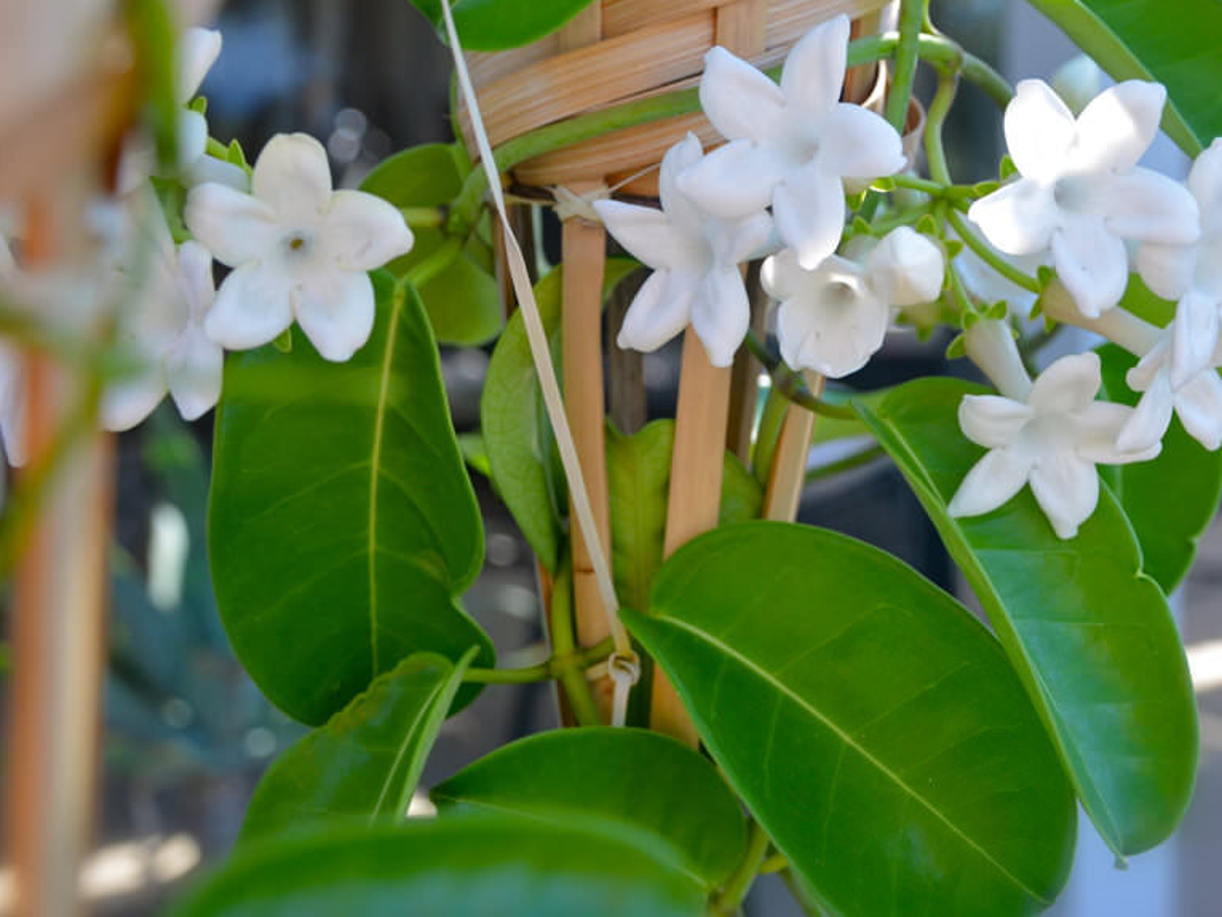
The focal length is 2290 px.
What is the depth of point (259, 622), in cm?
49.9
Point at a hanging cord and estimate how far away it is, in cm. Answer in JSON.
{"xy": [529, 307], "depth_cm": 44.8}
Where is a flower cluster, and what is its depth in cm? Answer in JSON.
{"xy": [179, 285], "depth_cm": 45.8}
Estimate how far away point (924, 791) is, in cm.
46.6
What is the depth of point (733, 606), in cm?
48.7
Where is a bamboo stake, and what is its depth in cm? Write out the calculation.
Pixel: (588, 414)
Opposite edges: (572, 218), (603, 708)
Size in the image = sqrt((603 - 572)^2 + (708 - 218)^2) = 491 px
Actual size: about 10.7 cm
Depth = focal length * actual size / size in the image = 2290 * 10.7 / 491 = 49.9 cm
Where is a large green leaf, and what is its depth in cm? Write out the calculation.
Pixel: (444, 903)
Opposite edges: (170, 913), (703, 898)
Size in the image = sqrt((703 - 170)^2 + (913 - 898)^2) = 533 px
Actual size: about 7.5 cm
Depth = focal length * actual size / size in the image = 2290 * 7.5 / 533 = 32.2 cm
